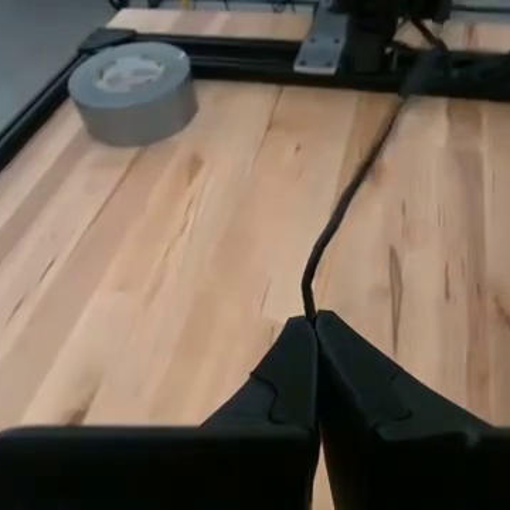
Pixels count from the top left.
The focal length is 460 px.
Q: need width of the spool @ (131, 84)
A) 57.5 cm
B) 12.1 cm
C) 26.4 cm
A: B
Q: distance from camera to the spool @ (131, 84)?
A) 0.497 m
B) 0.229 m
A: A
